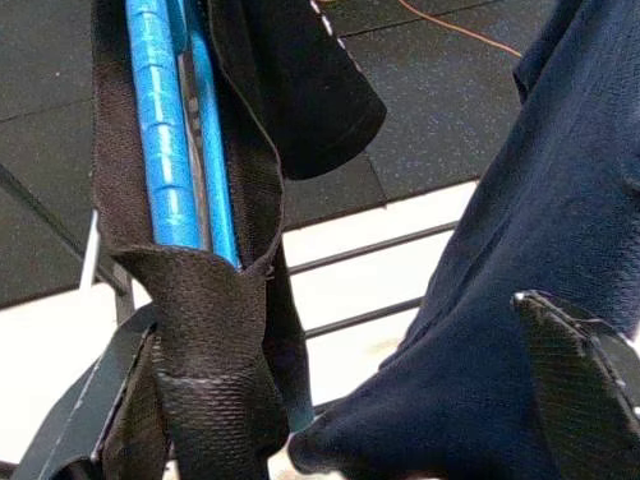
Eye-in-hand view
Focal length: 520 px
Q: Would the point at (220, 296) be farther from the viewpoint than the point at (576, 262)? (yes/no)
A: no
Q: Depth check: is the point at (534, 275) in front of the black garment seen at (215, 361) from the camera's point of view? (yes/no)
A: no
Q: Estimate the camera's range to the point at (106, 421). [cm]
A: 7.0
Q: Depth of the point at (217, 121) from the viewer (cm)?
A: 13.6
